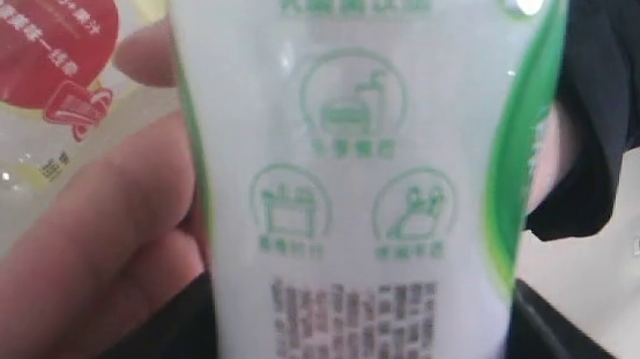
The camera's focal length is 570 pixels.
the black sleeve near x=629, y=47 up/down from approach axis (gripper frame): 3.7 cm up
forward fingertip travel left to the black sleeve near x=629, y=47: 12.5 cm
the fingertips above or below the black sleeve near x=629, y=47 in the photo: Below
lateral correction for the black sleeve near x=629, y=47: Right
